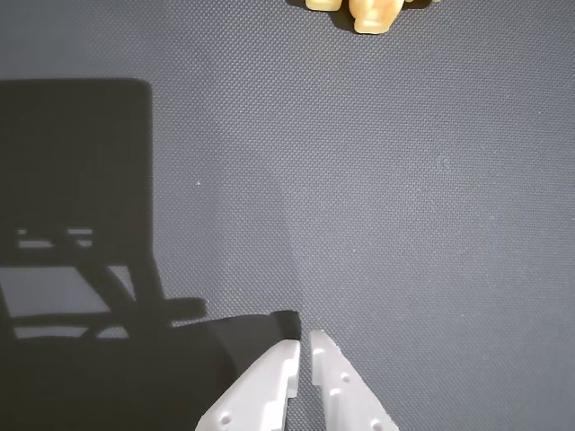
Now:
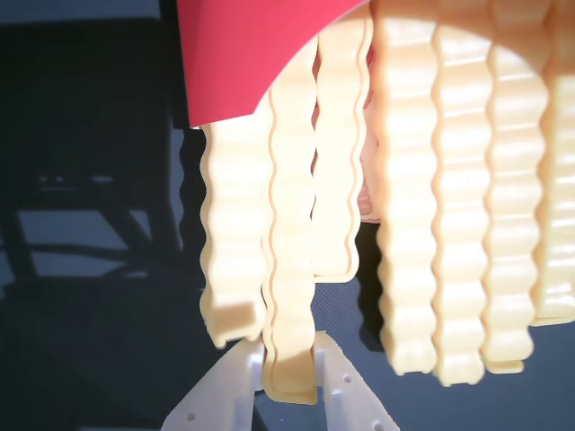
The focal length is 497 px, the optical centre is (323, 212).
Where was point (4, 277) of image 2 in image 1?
out of view
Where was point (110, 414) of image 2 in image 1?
out of view
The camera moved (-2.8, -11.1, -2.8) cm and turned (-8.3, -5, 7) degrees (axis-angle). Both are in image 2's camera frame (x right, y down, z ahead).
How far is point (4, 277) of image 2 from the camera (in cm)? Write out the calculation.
Match in image 1: out of view, so can't triangulate
Estimated depth ≈ 13.8 cm
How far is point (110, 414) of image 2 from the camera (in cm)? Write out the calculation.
Match in image 1: out of view, so can't triangulate
Estimated depth ≈ 14.8 cm
